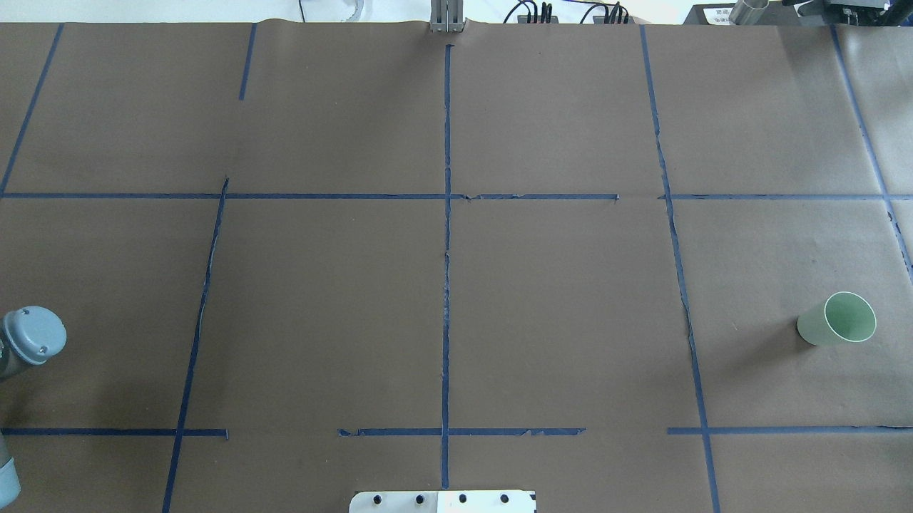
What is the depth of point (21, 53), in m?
0.997
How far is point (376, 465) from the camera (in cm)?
73.8
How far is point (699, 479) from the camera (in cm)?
73.5
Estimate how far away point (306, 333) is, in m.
0.809
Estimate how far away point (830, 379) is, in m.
0.790
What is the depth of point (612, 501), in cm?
72.5
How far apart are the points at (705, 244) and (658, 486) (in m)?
0.409
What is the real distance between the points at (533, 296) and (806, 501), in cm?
49.7
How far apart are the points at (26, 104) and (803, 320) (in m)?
1.457
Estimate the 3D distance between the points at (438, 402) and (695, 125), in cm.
70.7
